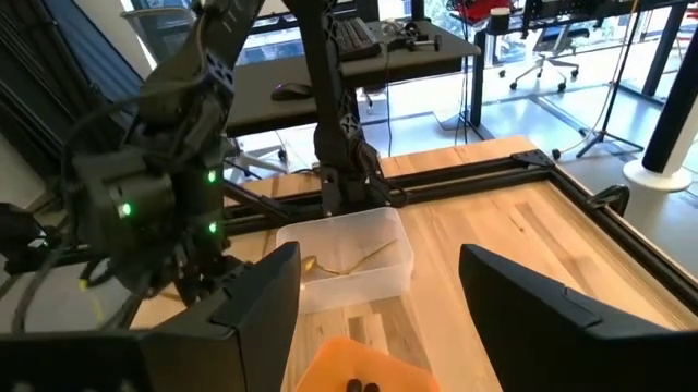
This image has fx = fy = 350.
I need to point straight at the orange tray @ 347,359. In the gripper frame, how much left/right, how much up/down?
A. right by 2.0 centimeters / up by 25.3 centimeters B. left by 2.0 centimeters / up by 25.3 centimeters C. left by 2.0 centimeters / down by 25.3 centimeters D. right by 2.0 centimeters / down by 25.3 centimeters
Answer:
C.
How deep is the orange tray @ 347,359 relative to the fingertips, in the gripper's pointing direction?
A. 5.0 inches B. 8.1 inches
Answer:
B.
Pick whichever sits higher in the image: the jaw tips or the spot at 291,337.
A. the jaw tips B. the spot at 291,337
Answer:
A.
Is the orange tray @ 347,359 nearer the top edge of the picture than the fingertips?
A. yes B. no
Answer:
B.
